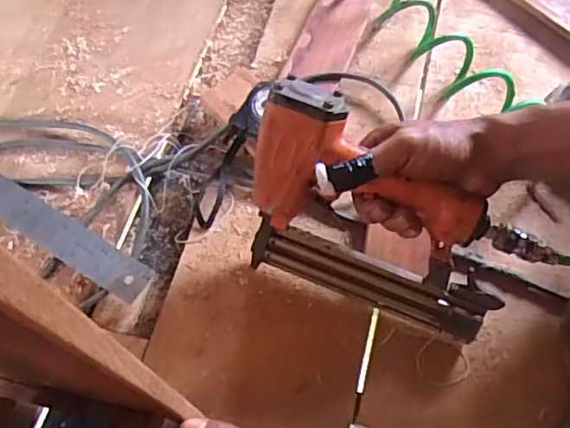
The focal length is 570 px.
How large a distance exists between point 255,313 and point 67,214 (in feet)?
0.691

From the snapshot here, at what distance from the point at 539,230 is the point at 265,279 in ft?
0.924

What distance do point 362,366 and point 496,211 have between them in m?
0.204

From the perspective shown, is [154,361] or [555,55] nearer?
[154,361]

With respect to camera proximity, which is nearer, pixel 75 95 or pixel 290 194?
pixel 290 194

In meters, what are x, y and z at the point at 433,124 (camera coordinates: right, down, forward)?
(0.114, -0.068, 0.433)

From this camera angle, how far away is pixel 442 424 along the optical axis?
1.604ft

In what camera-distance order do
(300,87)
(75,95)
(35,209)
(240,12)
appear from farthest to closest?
(240,12)
(75,95)
(35,209)
(300,87)

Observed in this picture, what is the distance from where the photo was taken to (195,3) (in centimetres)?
67.6

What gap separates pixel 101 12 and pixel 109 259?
1.008 feet

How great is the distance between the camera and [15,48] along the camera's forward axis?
633 millimetres

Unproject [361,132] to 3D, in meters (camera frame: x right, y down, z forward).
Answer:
(0.082, -0.088, 0.614)

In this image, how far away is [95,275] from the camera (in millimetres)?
529

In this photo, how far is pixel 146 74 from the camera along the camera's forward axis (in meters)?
0.628

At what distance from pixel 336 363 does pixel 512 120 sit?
0.837 feet

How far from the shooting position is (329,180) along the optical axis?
439mm

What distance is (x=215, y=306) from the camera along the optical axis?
525 mm

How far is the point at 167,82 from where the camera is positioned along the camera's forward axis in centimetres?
62.8

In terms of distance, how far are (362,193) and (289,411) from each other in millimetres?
197

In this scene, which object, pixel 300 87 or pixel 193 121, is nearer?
pixel 300 87

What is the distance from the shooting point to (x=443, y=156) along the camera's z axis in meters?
0.431

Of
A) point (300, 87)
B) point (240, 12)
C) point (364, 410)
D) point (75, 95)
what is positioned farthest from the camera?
point (240, 12)

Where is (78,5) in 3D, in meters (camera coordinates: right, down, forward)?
(-0.240, -0.241, 0.659)
